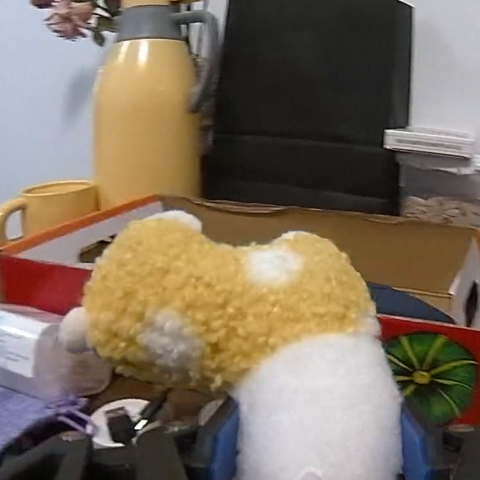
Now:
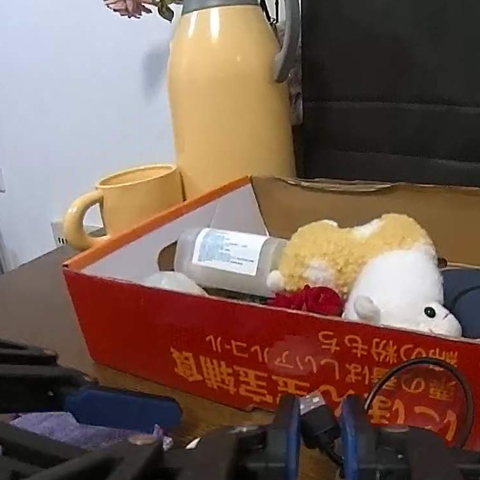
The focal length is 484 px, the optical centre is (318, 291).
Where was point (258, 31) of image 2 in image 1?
[181, 64]
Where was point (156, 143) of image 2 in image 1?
[71, 164]
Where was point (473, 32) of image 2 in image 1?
[372, 79]
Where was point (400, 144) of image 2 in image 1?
[297, 177]
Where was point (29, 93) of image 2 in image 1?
out of view
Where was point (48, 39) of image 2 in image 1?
out of view
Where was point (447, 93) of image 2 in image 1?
[344, 133]
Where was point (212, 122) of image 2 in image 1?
[130, 144]
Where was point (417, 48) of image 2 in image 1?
[320, 91]
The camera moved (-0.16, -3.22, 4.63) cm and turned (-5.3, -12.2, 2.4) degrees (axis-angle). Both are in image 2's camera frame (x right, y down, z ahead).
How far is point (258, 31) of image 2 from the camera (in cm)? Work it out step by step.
In image 1: (181, 64)
Lens distortion: too large to triangulate
Depth ~ 46.1 cm
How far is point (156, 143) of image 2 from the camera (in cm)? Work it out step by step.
In image 1: (71, 164)
Lens distortion: too large to triangulate
Depth ~ 90.3 cm
